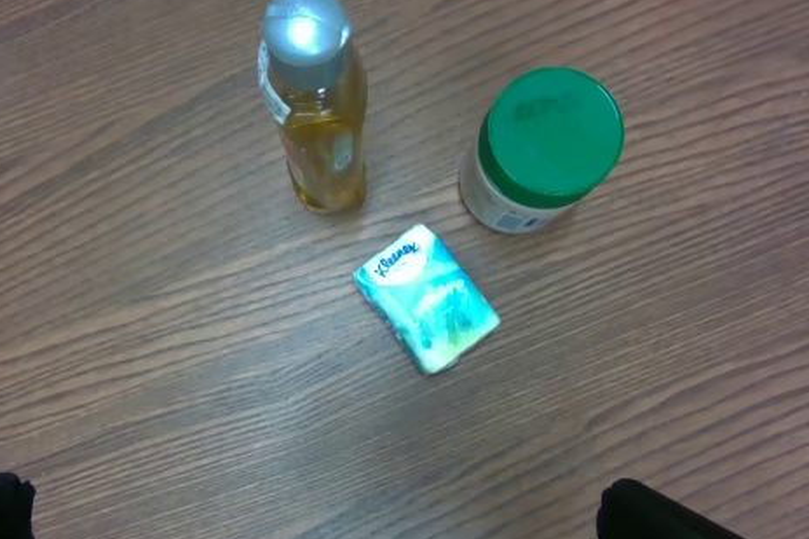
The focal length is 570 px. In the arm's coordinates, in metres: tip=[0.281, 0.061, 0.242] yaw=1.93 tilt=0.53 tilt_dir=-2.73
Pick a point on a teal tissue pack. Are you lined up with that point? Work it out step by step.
Teal tissue pack: at (417, 286)
Spot straight below the gripper: (344, 400)
Error right in the picture ≈ 0.041 m
Error up in the picture ≈ 0.066 m
Picture right, in the arm's axes = (cos(yaw), sin(yaw)) = (cos(1.93), sin(1.93)) = (-0.352, 0.936)
Picture up, in the arm's axes = (-sin(yaw), cos(yaw)) = (-0.936, -0.352)
Move = error right × picture right + error up × picture up = 0.041 × (-0.352, 0.936) + 0.066 × (-0.936, -0.352) = (-0.076, 0.015) m
Target = tip + move = (0.281, 0.061) + (-0.076, 0.015) = (0.205, 0.076) m
Length of the move = √((-0.076)² + 0.015²) = 0.077 m
Lined up (within 0.02 m)? 0.077 ≥ 0.02, so no
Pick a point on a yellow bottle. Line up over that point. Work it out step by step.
Yellow bottle: at (309, 63)
Spot straight below the gripper: (344, 400)
Error right in the picture ≈ -0.012 m
Error up in the picture ≈ 0.130 m
Picture right, in the arm's axes = (cos(yaw), sin(yaw)) = (cos(1.93), sin(1.93)) = (-0.352, 0.936)
Picture up, in the arm's axes = (-sin(yaw), cos(yaw)) = (-0.936, -0.352)
Move = error right × picture right + error up × picture up = -0.012 × (-0.352, 0.936) + 0.130 × (-0.936, -0.352) = (-0.117, -0.057) m
Target = tip + move = (0.281, 0.061) + (-0.117, -0.057) = (0.164, 0.004) m
Length of the move = √((-0.117)² + (-0.057)²) = 0.130 m
Lined up before moving (within 0.02 m)? 0.130 ≥ 0.02, so no
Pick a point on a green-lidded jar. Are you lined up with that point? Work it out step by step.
Green-lidded jar: at (546, 152)
Spot straight below the gripper: (344, 400)
Error right in the picture ≈ 0.096 m
Error up in the picture ≈ 0.124 m
Picture right, in the arm's axes = (cos(yaw), sin(yaw)) = (cos(1.93), sin(1.93)) = (-0.352, 0.936)
Picture up, in the arm's axes = (-sin(yaw), cos(yaw)) = (-0.936, -0.352)
Move = error right × picture right + error up × picture up = 0.096 × (-0.352, 0.936) + 0.124 × (-0.936, -0.352) = (-0.150, 0.046) m
Target = tip + move = (0.281, 0.061) + (-0.150, 0.046) = (0.131, 0.107) m
Length of the move = √((-0.150)² + 0.046²) = 0.157 m
Lined up (within 0.02 m)? 0.157 ≥ 0.02, so no
